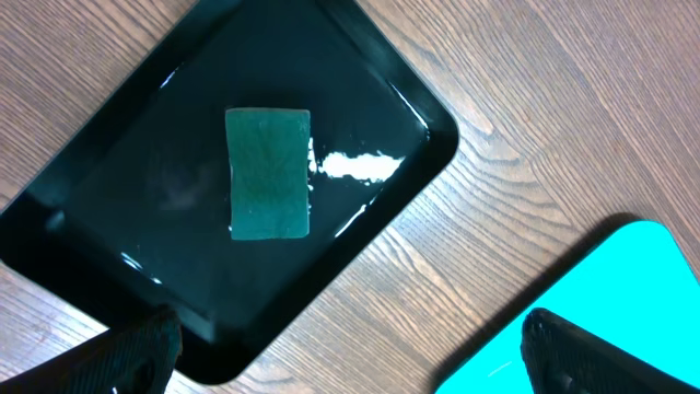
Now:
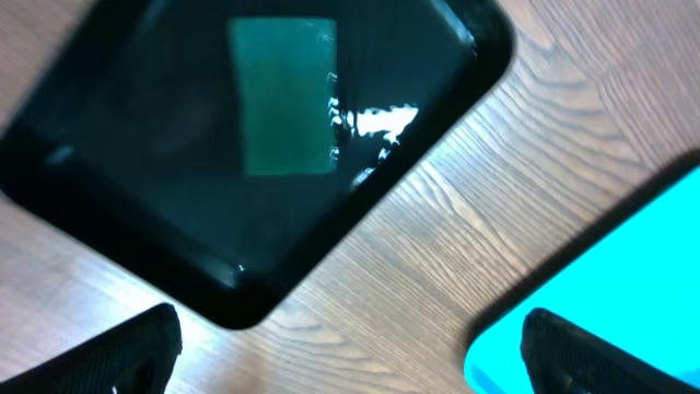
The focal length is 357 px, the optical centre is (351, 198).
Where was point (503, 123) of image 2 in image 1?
[455, 193]
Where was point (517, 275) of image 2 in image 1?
[474, 326]
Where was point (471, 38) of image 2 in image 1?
[425, 126]
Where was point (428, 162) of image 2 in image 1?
[391, 226]
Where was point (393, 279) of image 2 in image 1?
[361, 332]
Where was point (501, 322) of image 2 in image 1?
[462, 369]
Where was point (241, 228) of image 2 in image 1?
[221, 285]
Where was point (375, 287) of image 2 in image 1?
[345, 339]
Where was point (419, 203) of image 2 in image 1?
[384, 262]
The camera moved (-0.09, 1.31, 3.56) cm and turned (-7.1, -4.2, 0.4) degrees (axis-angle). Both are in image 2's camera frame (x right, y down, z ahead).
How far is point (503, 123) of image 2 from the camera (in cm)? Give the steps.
Match in image 1: (455, 193)
Lens distortion: small
Corrected for the turn = (455, 193) rotated by (7.1, 4.2, -0.4) degrees = (485, 147)
Shift in y = 147 − 123 = 24 px
Pixels from centre = 147 − 198 = -51 px
Depth = (focal length × move down − pixels from centre × move ahead) ÷ shift = (357 × 1.31 − (-51) × 3.56) ÷ 24 = (467.67 − (-181.56)) ÷ 24 = 649.23 ÷ 24 = 27.1 cm
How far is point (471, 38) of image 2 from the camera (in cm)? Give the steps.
Match in image 1: (425, 126)
Lens distortion: small
Corrected for the turn = (425, 126) rotated by (7.1, 4.2, -0.4) degrees = (455, 76)
Shift in y = 76 − 38 = 38 px
Pixels from centre = 76 − 198 = -122 px
Depth = (focal length × move down − pixels from centre × move ahead) ÷ shift = (357 × 1.31 − (-122) × 3.56) ÷ 38 = (467.67 − (-434.32)) ÷ 38 = 901.99 ÷ 38 = 23.7 cm
